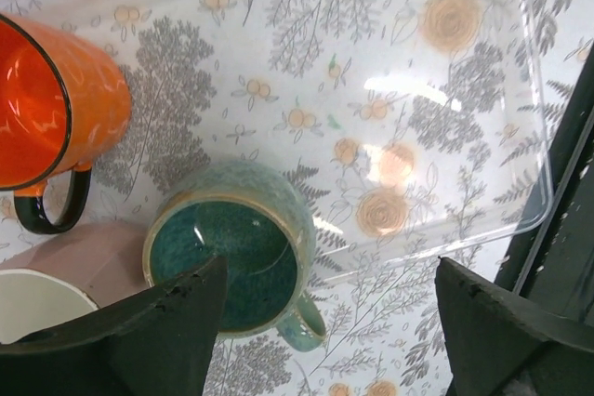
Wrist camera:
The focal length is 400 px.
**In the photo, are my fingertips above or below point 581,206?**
below

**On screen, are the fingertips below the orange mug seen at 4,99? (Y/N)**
Y

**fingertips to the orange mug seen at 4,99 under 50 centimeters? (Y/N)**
Y

